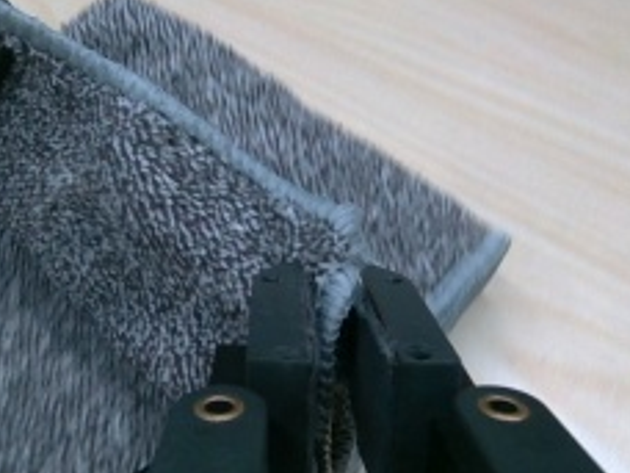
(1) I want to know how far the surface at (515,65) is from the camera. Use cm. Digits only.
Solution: 26.5
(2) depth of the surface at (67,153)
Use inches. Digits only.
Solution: 4.5
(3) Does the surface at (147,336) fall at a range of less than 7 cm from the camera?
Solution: no
